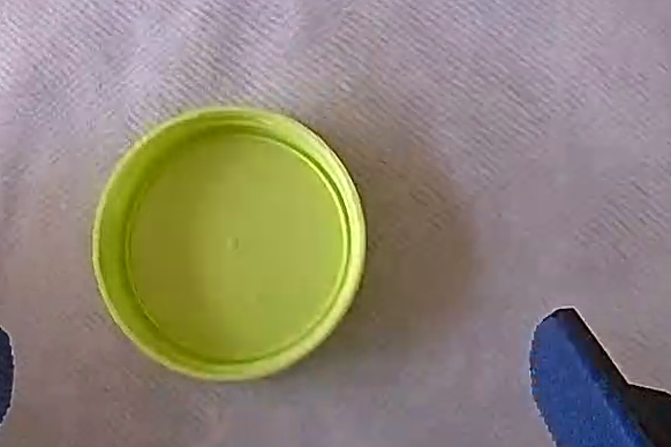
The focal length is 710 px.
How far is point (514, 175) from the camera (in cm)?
14.4
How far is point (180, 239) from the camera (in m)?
0.152
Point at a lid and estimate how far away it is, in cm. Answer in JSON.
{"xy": [230, 242], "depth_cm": 15.0}
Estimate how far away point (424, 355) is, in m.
0.138
